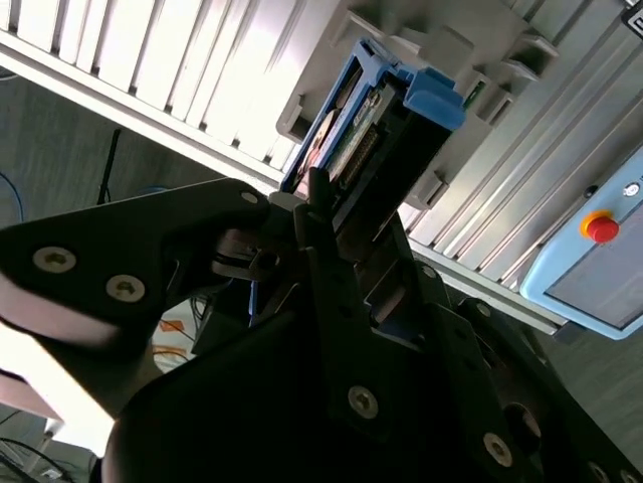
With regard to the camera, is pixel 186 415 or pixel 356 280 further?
pixel 356 280

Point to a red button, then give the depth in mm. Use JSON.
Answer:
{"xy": [602, 227], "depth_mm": 437}

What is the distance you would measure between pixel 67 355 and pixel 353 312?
2.12 inches

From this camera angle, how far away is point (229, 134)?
0.444 m

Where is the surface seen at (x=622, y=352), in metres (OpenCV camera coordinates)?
(1.412, 0.531, 1.841)

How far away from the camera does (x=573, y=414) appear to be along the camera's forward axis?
0.305 feet

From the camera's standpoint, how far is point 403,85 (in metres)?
0.134

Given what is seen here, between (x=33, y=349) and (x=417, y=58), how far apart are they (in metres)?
0.410

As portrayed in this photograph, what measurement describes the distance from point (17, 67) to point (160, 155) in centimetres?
91.8

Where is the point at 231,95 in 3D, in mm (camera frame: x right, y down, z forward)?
(-95, -153, 422)

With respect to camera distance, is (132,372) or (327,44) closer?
(132,372)

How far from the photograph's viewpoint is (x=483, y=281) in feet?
1.806

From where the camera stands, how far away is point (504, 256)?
0.528m

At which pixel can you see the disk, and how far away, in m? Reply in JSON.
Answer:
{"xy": [377, 132], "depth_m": 0.131}

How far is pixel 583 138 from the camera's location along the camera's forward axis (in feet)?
1.464

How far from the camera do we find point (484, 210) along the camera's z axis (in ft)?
1.620

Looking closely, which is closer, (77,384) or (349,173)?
(77,384)

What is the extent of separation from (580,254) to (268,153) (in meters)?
0.391

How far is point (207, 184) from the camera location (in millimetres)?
108
